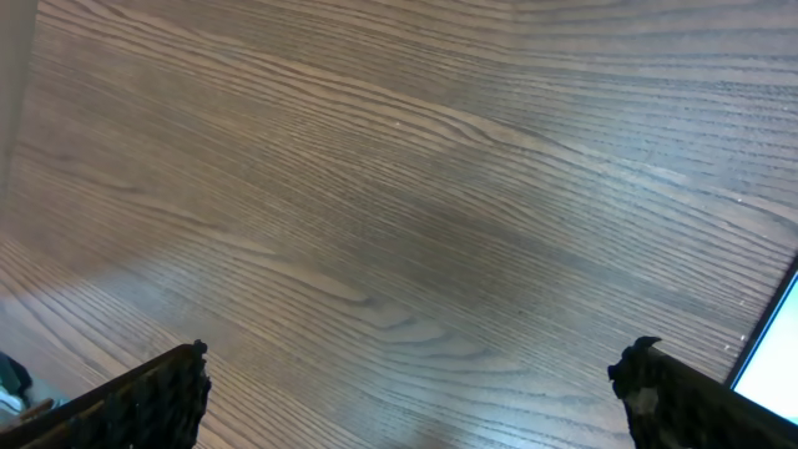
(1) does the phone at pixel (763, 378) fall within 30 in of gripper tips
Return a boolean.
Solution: true
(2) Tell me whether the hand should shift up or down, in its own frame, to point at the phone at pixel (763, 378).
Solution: down
